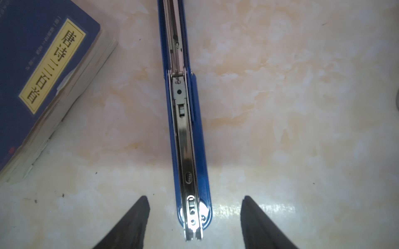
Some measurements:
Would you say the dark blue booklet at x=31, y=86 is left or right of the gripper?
Left
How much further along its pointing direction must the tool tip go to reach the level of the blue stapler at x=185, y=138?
4.4cm
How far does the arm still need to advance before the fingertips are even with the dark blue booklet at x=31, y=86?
8.4cm
